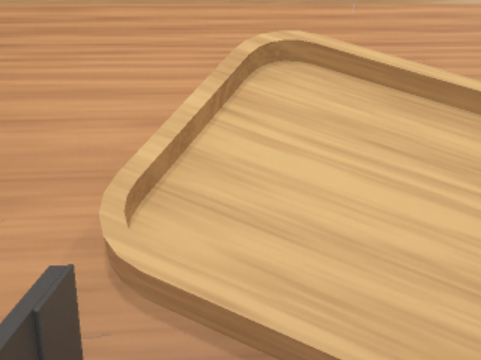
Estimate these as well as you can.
- What's the left-right and up-down distance between where the gripper is pointing and the point at x=453, y=320?
A. 4 cm right and 3 cm up
B. 4 cm left and 3 cm up
C. 4 cm right and 3 cm down
D. 4 cm left and 3 cm down
- C.
- How far does the tray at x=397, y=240 sit from the gripper fingertips?
A. 8 cm
B. 12 cm
- A.
- Along the approach direction, how far is the point at x=453, y=320 past the fingertips?
A. 5 cm
B. 9 cm
- A.
